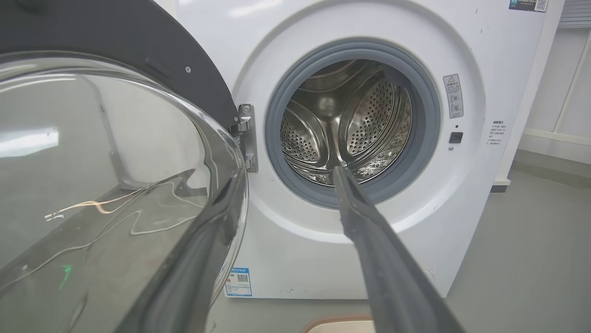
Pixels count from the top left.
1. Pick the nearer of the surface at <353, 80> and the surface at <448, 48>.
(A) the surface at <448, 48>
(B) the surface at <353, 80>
A
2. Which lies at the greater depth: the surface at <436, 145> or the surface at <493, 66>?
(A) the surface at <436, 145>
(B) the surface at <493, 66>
A
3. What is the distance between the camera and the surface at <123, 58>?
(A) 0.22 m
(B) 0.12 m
A
